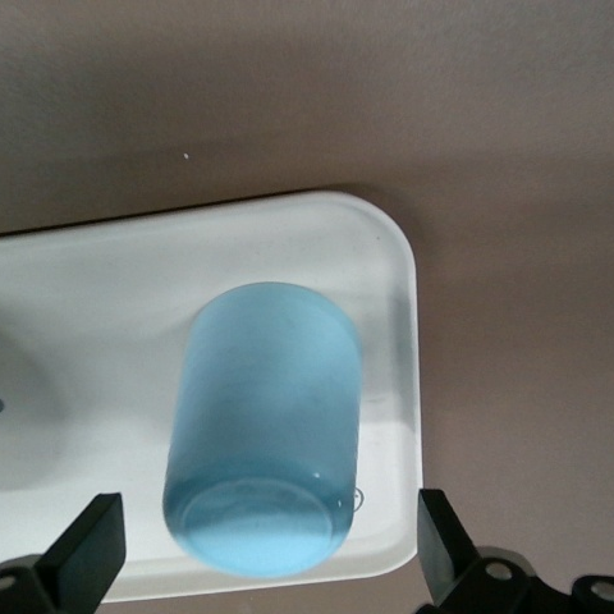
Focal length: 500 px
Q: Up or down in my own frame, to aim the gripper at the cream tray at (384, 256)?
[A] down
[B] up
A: B
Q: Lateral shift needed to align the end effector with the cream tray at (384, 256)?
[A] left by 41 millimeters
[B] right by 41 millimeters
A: B
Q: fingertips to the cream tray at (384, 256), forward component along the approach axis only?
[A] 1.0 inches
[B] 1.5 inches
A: B
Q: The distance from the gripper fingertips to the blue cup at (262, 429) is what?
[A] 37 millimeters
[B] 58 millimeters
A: A
